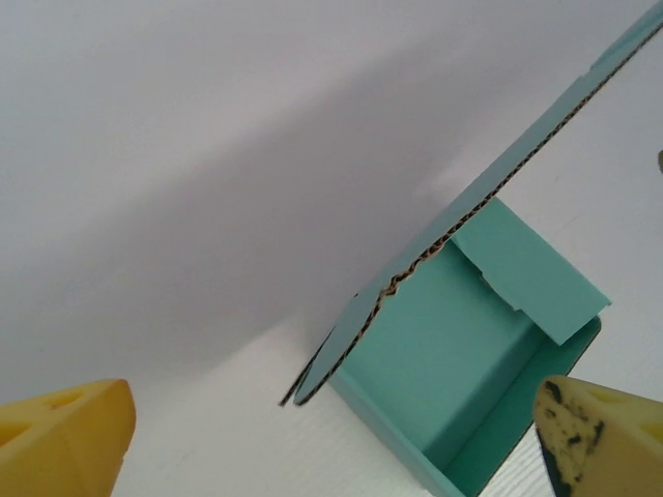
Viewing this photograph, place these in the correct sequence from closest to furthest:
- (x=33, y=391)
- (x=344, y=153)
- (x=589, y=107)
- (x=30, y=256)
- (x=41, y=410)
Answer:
(x=41, y=410), (x=33, y=391), (x=30, y=256), (x=344, y=153), (x=589, y=107)

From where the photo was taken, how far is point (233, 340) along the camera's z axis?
0.806 feet

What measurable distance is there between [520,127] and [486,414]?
0.229 meters

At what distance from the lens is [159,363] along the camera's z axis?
0.235 metres

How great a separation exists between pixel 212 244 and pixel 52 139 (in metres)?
0.131

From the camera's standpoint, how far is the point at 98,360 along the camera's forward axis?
9.06 inches

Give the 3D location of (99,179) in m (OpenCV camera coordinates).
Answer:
(-0.150, -0.045, 0.265)

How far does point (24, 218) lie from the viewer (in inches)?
9.80

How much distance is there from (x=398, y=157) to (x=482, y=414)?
7.34 inches

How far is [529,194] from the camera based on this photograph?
315mm

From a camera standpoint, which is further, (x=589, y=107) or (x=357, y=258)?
(x=589, y=107)

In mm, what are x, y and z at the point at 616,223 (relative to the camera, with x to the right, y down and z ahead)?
(230, -20, 320)

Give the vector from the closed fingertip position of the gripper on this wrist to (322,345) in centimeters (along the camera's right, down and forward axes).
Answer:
(-0.5, 2.5, 15.6)

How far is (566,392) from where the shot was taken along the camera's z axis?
0.081 meters

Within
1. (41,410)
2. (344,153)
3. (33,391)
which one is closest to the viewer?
(41,410)

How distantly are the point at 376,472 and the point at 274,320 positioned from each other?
0.107 metres

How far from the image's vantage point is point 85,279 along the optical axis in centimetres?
24.3

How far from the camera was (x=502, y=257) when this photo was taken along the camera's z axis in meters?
0.263

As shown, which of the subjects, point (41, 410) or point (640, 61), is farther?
point (640, 61)

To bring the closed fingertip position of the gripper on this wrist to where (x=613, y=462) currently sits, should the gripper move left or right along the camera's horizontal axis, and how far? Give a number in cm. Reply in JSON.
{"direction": "right", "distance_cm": 4.6}

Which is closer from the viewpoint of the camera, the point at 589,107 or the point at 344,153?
the point at 344,153

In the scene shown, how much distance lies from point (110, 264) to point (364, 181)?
6.96 inches

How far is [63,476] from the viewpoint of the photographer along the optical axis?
2.82 inches

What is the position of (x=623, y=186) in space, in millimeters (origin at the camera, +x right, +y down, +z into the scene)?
(244, -51, 333)

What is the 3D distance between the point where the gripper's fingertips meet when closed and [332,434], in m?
0.162

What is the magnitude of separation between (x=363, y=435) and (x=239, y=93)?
0.251 metres

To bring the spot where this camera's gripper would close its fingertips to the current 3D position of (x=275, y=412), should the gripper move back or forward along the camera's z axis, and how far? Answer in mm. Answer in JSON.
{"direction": "forward", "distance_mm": 143}
